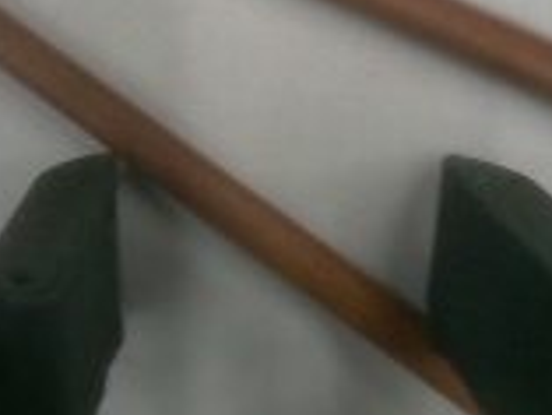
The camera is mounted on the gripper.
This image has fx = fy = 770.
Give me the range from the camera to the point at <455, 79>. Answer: 10.8 centimetres.
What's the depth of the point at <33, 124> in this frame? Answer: 10.5 centimetres.
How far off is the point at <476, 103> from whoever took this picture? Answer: 10.9 centimetres.
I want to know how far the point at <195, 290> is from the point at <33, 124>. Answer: 3.3 centimetres.
